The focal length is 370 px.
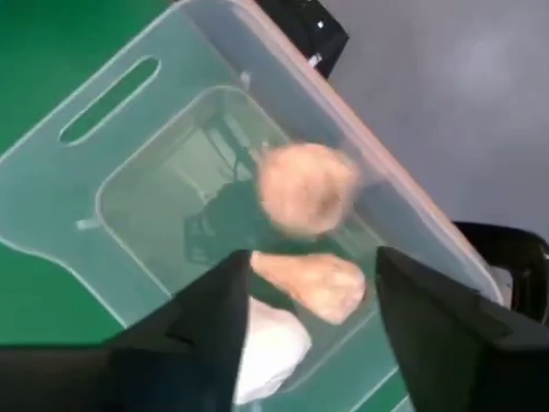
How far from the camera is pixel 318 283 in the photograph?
0.642ft

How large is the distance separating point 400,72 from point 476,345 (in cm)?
22.4

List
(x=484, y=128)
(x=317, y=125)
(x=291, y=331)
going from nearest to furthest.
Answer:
(x=291, y=331)
(x=317, y=125)
(x=484, y=128)

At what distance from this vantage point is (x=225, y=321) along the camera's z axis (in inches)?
3.01

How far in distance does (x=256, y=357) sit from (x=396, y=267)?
0.12 meters

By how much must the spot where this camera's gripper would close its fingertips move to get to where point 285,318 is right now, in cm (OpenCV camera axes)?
(-0.4, 4.0, 8.3)

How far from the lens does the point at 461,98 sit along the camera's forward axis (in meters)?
0.25

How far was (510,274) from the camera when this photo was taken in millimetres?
221

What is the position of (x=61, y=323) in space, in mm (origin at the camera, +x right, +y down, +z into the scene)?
(-132, 73, 226)

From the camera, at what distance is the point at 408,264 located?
0.09 metres

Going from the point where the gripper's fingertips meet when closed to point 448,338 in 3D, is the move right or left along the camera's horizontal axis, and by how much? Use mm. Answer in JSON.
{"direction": "right", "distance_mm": 22}

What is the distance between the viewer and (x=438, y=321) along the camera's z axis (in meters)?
0.07

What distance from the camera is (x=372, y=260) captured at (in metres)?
0.24

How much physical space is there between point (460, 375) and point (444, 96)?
0.23m

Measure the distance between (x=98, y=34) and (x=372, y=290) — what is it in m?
0.24

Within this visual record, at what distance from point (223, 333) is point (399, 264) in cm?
4.6

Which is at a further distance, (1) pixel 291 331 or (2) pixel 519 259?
(2) pixel 519 259

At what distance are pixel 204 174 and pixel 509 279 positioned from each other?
196mm

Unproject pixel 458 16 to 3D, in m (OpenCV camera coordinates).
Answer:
(0.126, -0.130, 0.251)

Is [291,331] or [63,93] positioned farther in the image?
[63,93]

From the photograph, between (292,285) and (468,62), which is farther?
(468,62)

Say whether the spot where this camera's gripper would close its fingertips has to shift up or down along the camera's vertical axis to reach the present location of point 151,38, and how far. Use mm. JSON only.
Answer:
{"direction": "up", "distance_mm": 94}

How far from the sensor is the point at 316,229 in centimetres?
21.1

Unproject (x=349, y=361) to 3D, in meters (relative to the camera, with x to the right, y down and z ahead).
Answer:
(0.046, 0.095, 0.226)

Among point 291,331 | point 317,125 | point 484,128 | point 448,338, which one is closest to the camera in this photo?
point 448,338

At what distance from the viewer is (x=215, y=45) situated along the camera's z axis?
0.23 m

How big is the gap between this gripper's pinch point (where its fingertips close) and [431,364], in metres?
0.04
